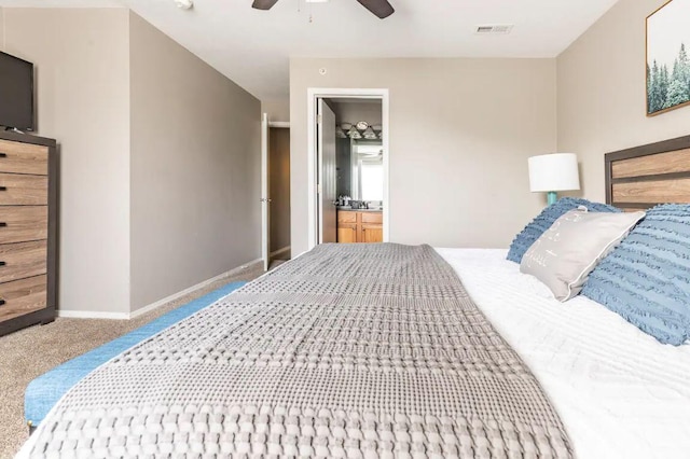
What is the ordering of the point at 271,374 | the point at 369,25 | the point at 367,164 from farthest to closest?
the point at 367,164, the point at 369,25, the point at 271,374

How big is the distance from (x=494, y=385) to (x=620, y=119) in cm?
288

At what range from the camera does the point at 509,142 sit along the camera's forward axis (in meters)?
3.71

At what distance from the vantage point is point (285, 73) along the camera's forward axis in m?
4.31

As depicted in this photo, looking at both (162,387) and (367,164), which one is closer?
(162,387)

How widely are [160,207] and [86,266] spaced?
753 millimetres

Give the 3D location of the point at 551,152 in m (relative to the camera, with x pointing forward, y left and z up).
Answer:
(3.68, -2.07, 0.77)

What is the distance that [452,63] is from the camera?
3.70 metres

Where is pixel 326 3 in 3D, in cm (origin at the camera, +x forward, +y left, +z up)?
(276, 14, 169)

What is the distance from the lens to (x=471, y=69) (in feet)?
12.2

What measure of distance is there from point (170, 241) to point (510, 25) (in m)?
3.58

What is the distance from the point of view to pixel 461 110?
3725 mm

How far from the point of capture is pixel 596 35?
2963 mm

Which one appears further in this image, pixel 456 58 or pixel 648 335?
pixel 456 58

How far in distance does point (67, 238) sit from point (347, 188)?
3.79 meters

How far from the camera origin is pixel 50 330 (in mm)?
2725

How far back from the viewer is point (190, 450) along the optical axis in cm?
54

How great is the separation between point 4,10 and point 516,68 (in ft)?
14.9

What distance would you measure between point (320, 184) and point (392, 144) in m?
0.86

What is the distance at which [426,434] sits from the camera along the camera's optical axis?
53cm

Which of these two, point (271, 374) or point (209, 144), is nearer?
point (271, 374)

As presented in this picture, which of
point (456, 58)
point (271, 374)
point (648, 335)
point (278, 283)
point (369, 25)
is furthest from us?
point (456, 58)

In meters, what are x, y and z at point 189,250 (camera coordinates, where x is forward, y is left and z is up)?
(3.87, 1.64, -0.22)
